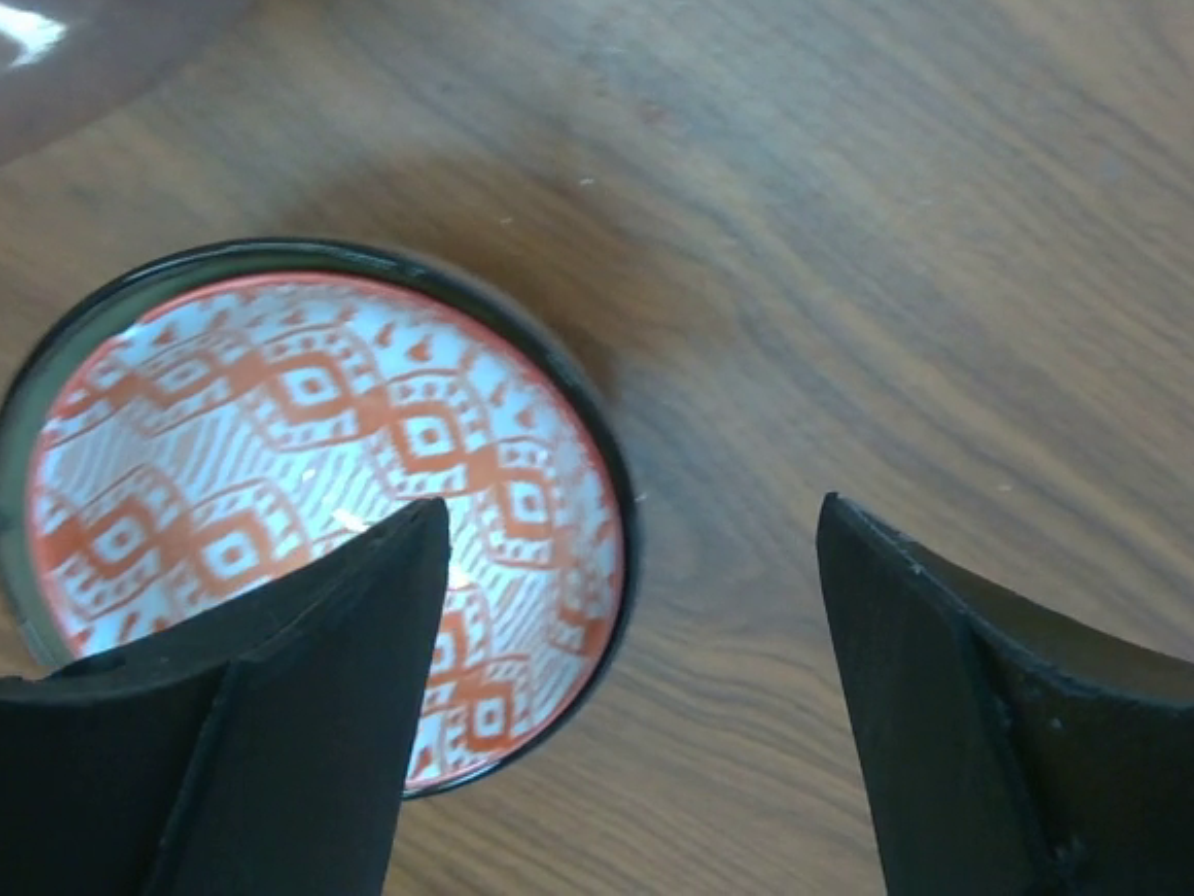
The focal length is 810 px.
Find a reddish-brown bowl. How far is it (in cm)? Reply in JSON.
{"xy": [303, 454], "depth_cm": 20.2}
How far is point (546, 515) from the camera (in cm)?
19.9
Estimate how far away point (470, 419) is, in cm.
19.9
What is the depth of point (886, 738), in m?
0.109
